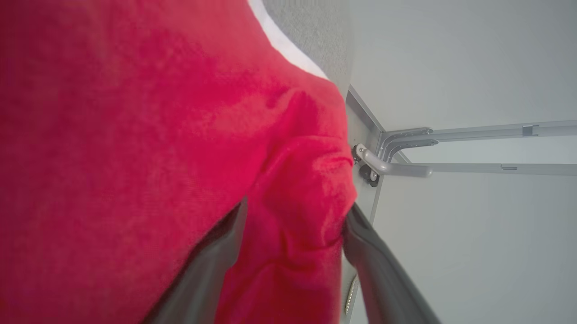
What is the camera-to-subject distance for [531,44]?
0.36 meters

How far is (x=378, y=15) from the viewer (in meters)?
0.43

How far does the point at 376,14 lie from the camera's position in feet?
1.42

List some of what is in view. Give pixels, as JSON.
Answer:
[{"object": "garment", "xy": [113, 135]}]
